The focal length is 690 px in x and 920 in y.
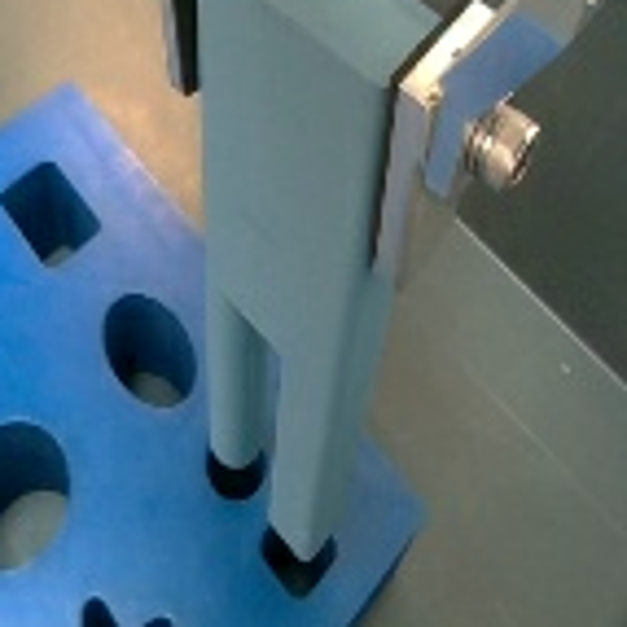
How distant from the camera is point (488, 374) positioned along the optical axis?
352 millimetres

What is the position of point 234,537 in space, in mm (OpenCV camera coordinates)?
(-29, 60, 247)

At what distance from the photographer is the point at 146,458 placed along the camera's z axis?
255 mm

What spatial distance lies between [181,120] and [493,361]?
7.94 inches

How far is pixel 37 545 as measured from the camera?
0.280 m

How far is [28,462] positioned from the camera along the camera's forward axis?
27.4 centimetres

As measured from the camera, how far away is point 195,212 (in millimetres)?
370

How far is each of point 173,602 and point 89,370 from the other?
0.254 feet

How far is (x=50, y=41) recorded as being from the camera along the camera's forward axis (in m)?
0.410

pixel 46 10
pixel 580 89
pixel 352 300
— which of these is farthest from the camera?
pixel 46 10

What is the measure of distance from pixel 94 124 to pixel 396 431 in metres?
0.183

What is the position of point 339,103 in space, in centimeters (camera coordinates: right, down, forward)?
(0.4, -2.6, 11.4)

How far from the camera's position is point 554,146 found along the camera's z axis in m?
0.338

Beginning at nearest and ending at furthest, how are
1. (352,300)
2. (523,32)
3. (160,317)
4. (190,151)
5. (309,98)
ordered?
(523,32) → (309,98) → (352,300) → (160,317) → (190,151)

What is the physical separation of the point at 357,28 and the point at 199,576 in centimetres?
17.2

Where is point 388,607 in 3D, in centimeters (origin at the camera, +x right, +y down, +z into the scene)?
(3.1, 9.3, 29.5)

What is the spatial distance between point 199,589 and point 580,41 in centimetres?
23.9

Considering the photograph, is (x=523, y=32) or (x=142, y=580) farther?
(x=142, y=580)

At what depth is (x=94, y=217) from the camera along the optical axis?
0.994ft

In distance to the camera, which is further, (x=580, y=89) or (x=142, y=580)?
(x=580, y=89)

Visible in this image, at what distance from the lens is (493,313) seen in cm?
36.9

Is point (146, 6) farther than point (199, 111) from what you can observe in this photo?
Yes

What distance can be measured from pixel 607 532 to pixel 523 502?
0.126 ft
